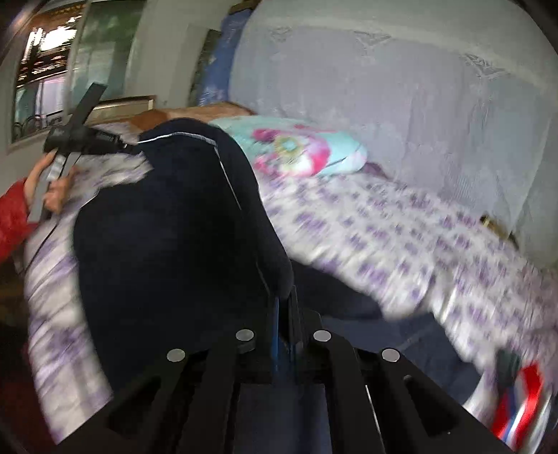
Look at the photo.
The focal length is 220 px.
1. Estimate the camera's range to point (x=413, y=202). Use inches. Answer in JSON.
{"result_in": 22.6}
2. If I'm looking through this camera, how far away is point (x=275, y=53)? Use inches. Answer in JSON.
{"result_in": 33.3}
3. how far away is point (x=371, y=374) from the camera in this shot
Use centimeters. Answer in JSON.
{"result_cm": 5.8}
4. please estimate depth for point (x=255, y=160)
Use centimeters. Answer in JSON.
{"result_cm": 57.2}
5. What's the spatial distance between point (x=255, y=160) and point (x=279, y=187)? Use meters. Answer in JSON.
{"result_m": 0.129}
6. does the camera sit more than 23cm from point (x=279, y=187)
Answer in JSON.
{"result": true}
